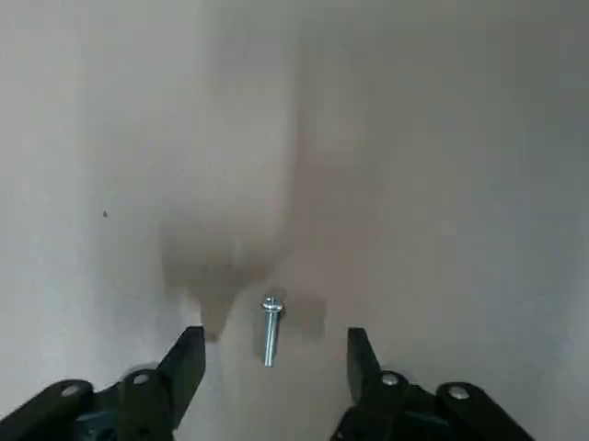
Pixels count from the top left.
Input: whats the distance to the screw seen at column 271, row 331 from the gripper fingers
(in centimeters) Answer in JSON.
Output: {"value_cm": 0.7}
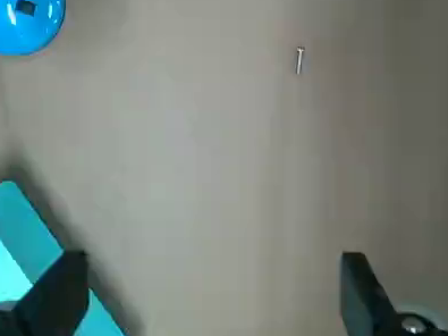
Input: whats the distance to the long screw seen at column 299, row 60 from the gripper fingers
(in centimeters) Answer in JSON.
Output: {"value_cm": 43.6}
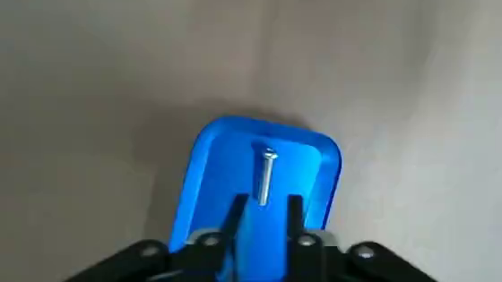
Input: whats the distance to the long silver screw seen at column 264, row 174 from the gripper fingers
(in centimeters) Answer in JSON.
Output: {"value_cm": 3.2}
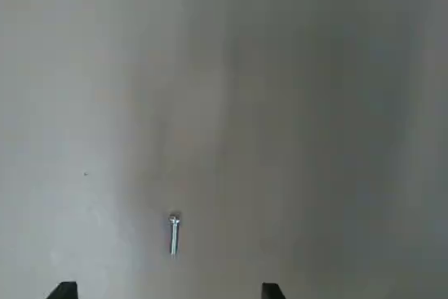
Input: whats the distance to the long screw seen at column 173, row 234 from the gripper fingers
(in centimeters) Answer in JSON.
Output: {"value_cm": 11.0}
